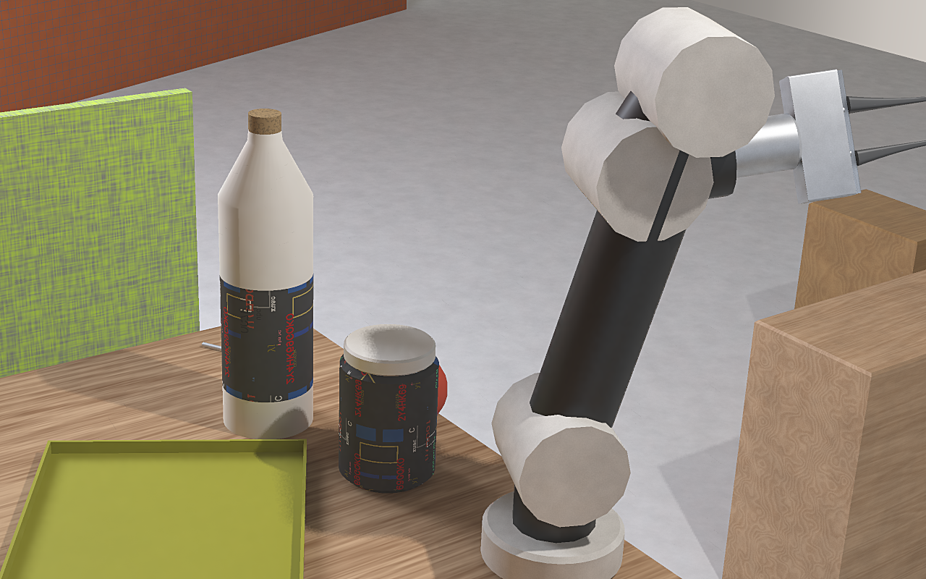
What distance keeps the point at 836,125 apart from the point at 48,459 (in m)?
0.76

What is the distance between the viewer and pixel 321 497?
131.9 centimetres

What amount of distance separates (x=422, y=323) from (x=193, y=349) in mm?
1770

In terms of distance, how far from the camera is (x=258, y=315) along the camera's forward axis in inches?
53.69

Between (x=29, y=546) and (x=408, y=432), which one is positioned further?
(x=408, y=432)

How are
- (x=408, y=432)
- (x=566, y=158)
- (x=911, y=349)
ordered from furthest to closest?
1. (x=911, y=349)
2. (x=408, y=432)
3. (x=566, y=158)

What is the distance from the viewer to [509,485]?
4.434 feet

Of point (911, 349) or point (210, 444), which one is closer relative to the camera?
point (210, 444)

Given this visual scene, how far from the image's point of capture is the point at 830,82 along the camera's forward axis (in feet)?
3.74

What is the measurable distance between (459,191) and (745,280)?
36.94 inches

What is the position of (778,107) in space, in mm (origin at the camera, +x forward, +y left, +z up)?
(5217, -1115, 644)

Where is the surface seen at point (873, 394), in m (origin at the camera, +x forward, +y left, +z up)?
(2.103, -0.586, -0.150)

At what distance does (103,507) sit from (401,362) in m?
0.29

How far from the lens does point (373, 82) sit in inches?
208.98

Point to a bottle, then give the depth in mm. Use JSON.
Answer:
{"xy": [266, 287], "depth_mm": 1354}

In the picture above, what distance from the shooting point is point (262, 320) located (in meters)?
1.37

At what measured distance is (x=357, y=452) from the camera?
4.319ft

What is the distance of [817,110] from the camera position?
3.736ft
